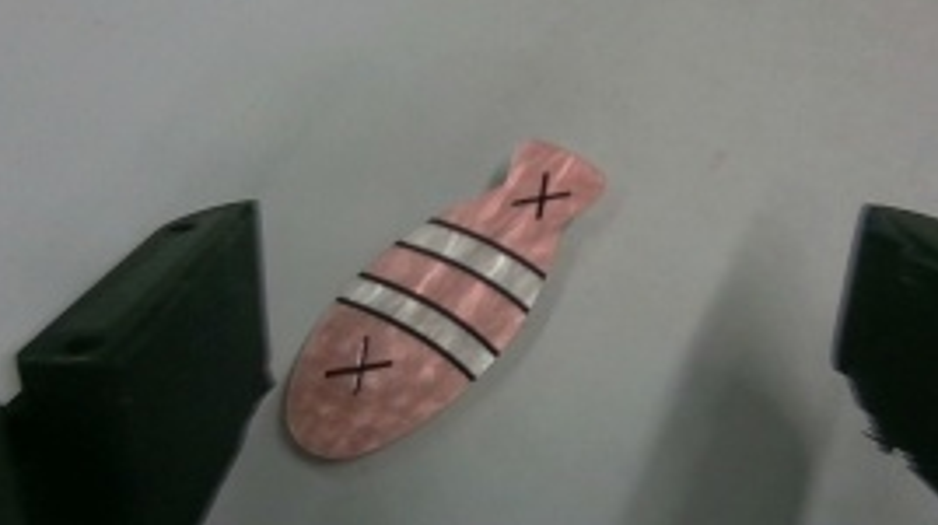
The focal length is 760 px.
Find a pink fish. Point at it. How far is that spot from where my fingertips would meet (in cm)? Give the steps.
Where the fingertips would meet: at (547, 271), depth ≈ 11.4 cm
Pink fish: at (418, 327), depth ≈ 11.1 cm
Ahead = object depth − fingertip depth = 11.1 − 11.4 = -0.3 cm
Right of the fingertips ≈ -1.9 cm
Down from the fingertips ≈ 0.8 cm
Straight-line distance = √(ahead² + right² + down²) = √((-0.3)² + (-1.9)² + 0.8²) = 2.1 cm
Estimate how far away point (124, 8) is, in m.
0.139
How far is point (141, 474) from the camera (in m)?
0.065
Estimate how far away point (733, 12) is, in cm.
14.3
